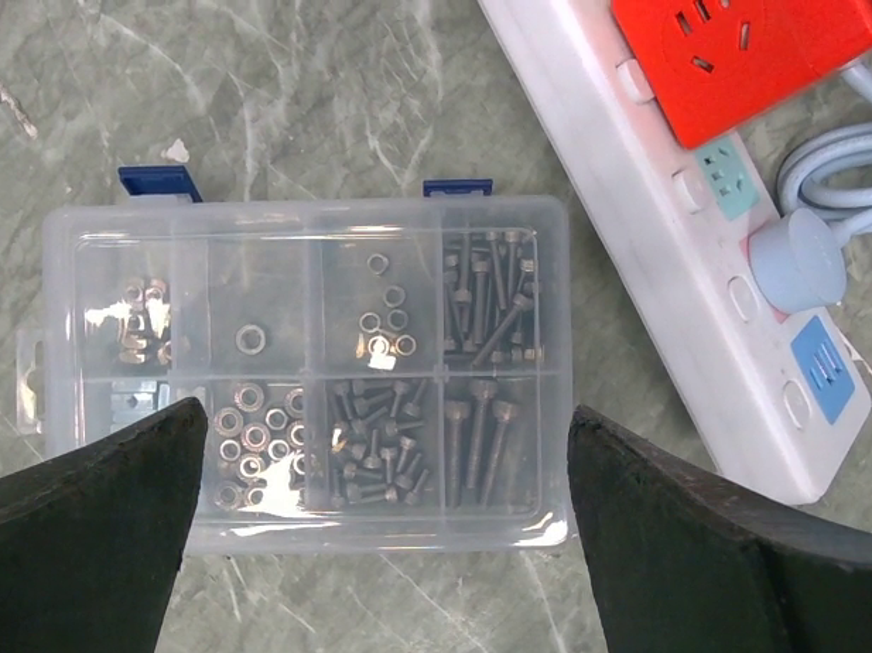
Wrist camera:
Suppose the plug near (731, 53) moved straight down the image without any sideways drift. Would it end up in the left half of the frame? No.
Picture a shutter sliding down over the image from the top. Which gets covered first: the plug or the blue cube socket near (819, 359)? The plug.
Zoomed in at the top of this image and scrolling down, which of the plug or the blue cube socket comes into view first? The plug.
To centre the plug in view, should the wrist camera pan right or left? Right.
